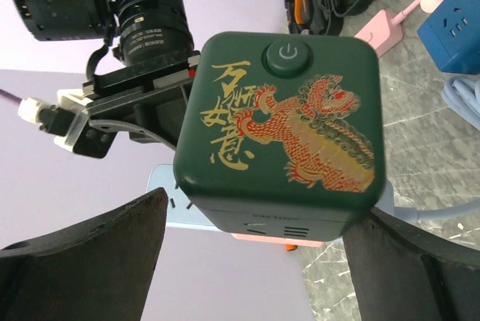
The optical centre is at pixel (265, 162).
> what's the x/y/z offset of the blue cube socket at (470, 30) from the fingertips in cm? camera axes: x forward, y right, z down
[10.7, 19.0, -13.6]
